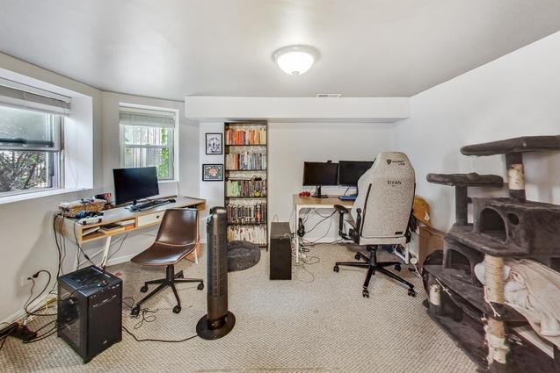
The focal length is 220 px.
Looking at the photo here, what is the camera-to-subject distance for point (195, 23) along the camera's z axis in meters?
1.39

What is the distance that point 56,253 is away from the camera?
217 cm

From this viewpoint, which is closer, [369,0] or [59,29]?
[369,0]

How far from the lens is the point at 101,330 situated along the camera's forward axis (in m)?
1.51

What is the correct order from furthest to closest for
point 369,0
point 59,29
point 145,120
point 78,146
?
point 145,120 → point 78,146 → point 59,29 → point 369,0

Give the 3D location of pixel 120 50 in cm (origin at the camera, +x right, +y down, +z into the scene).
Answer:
(-126, -108, 173)

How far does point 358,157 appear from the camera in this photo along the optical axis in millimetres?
3421

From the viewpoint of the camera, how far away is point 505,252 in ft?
4.11

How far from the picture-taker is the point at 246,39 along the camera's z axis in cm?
156

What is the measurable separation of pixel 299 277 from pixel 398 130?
101 inches

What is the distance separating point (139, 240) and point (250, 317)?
2058 millimetres

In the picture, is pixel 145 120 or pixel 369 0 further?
pixel 145 120

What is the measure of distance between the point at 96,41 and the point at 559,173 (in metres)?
3.38

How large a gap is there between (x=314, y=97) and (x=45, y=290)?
3.58 metres

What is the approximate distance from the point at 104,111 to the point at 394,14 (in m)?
3.15

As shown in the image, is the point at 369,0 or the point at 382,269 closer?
the point at 369,0

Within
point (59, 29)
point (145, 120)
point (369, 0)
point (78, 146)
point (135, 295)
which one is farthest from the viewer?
point (145, 120)

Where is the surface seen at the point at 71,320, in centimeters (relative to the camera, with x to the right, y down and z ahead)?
(-146, 94, 153)

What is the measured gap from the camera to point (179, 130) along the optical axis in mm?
3189

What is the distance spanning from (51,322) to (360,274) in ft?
9.64

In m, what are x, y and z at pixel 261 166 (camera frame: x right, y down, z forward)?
(-0.28, -0.31, 3.34)

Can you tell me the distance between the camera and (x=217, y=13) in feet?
4.25

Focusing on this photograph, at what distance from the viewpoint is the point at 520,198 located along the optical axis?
141 cm
